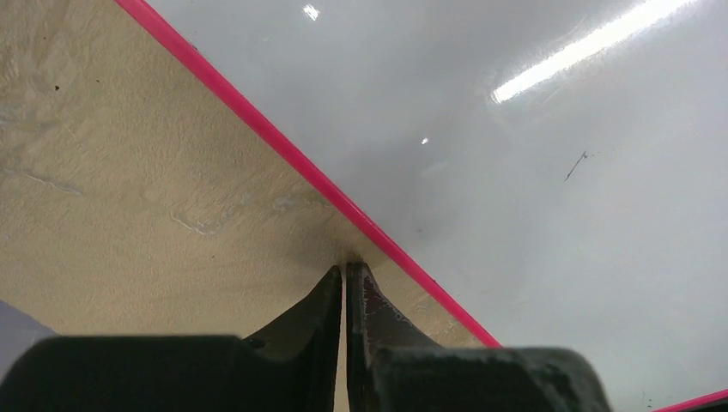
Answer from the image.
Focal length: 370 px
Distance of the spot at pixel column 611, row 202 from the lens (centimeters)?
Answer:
12.6 cm.
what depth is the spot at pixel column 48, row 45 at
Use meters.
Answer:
0.101 m.
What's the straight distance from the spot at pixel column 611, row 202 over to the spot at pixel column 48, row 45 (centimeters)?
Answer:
17.9 cm.
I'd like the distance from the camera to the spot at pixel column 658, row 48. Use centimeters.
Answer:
9.8 cm.
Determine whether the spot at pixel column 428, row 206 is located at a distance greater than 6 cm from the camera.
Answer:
Yep.
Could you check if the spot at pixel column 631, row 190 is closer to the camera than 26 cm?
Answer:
Yep.
